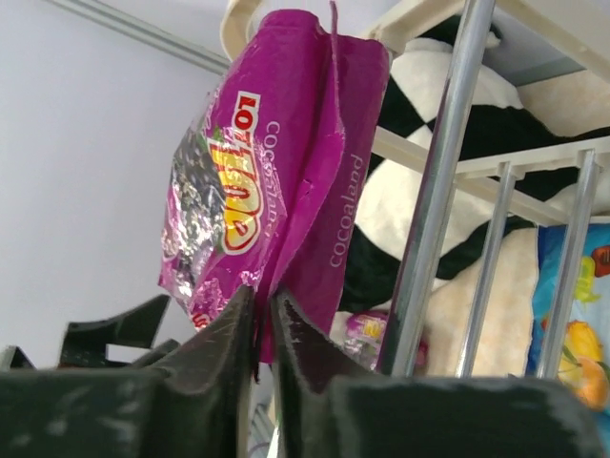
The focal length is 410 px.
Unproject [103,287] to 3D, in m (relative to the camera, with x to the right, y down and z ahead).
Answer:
(-0.423, 0.123, 0.832)

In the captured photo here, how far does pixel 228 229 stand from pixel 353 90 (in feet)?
0.21

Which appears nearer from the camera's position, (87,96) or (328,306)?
(328,306)

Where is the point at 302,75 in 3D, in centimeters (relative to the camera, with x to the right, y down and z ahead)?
(-0.1, -5.1, 13.8)

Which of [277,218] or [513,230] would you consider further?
[513,230]

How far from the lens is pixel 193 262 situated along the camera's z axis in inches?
6.61

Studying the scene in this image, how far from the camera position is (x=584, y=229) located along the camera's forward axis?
0.26m

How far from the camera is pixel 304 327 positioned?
9.9 centimetres

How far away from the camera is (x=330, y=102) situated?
0.14 m

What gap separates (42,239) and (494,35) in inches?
33.08

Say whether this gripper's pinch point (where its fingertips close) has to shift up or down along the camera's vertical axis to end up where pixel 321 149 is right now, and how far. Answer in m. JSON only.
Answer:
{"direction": "up", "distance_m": 0.048}

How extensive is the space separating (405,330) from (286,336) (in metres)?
0.06

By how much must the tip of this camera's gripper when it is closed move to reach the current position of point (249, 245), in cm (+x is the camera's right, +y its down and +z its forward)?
(-0.4, -1.6, -0.6)

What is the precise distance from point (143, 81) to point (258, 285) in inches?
32.66

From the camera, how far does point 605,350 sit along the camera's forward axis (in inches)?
13.26

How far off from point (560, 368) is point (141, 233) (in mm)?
754

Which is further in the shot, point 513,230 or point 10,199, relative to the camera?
point 10,199

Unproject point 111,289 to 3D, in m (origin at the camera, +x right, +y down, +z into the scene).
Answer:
(-0.409, 0.128, 0.838)

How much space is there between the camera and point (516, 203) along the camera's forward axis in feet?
1.31

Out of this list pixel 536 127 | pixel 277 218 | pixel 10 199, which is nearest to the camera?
pixel 277 218

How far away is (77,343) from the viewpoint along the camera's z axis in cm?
45.0

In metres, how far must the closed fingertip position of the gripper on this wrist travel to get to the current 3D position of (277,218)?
0.03

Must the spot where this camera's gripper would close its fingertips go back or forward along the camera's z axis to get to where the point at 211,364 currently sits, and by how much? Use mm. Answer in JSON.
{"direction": "back", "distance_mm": 73}

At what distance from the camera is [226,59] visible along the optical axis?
2.848 ft

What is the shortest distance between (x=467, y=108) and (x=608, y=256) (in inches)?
11.53

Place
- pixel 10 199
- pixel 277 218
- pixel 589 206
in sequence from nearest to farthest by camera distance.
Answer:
pixel 277 218 < pixel 589 206 < pixel 10 199

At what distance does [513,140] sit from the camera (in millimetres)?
471
